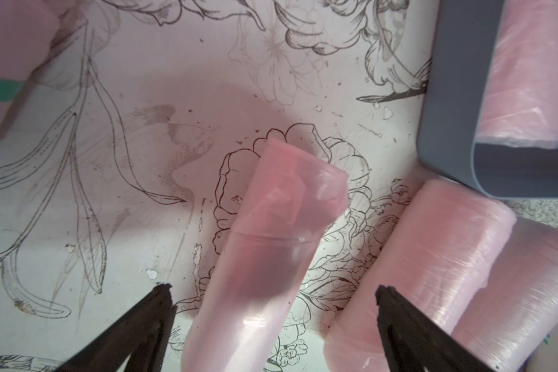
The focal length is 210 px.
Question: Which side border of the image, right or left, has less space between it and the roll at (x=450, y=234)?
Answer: Right

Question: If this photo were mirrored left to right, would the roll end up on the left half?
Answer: Yes

